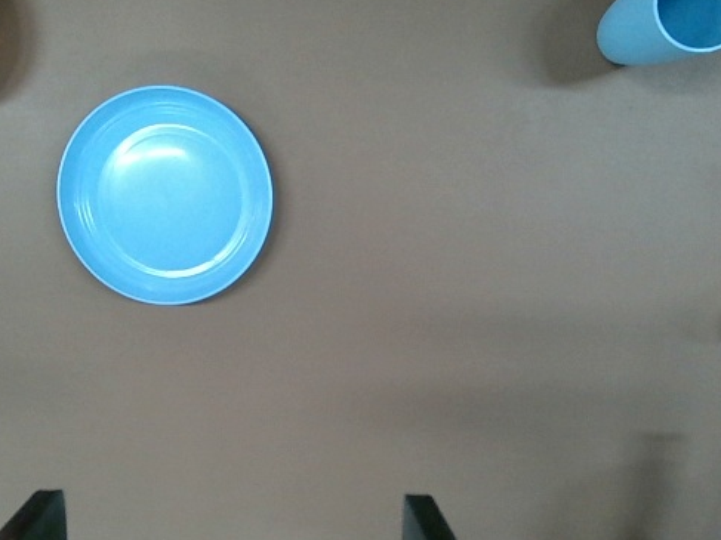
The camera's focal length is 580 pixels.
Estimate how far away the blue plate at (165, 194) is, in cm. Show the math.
Physical size ≈ 19.9 cm
Edges: (165, 86), (165, 304)
Size in the image = 304 - 86 = 218 px
Distance from the camera = focal length * physical size / size in the image = 580 * 19.9 / 218 = 52.9 cm
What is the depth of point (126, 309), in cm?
56.9
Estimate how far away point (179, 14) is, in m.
0.515
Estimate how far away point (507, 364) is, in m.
0.569
